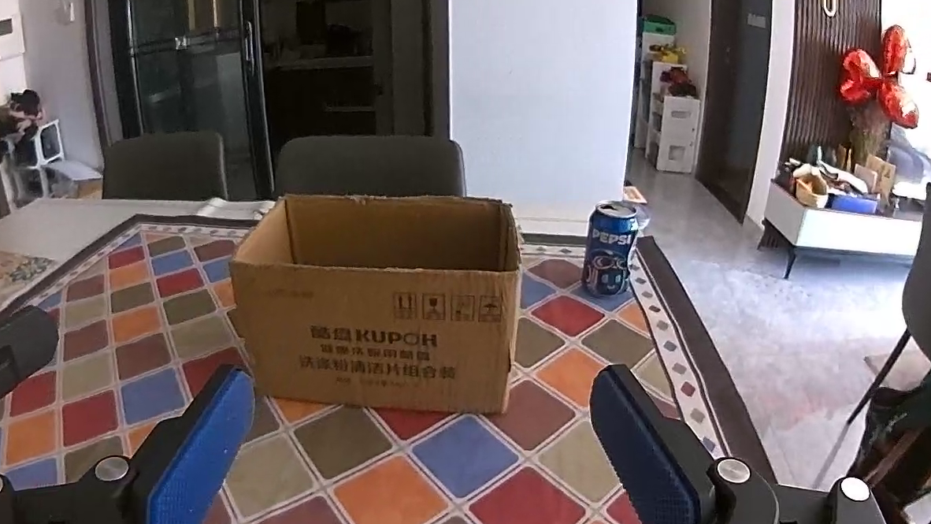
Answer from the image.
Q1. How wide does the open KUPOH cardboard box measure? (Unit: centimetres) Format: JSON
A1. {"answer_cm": 22.8}

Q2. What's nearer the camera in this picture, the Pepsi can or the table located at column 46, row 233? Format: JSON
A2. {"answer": "Pepsi can"}

